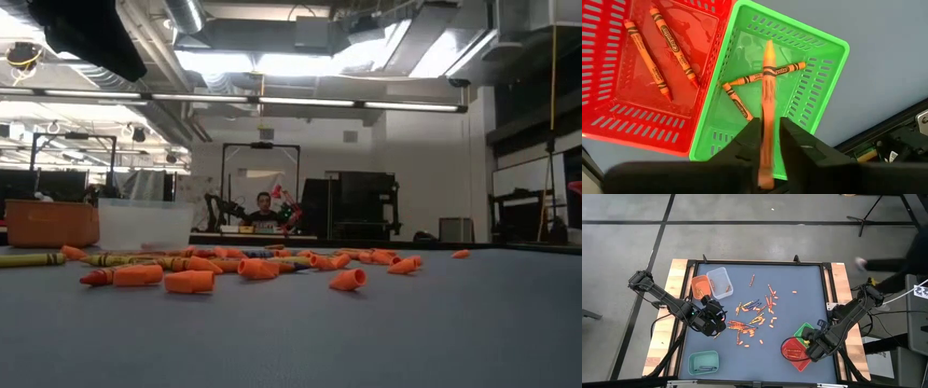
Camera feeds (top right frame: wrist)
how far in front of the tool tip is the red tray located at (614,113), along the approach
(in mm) 66 mm
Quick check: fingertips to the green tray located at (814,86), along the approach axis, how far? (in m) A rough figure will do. 0.09 m
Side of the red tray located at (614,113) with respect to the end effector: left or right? left
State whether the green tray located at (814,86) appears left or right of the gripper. right
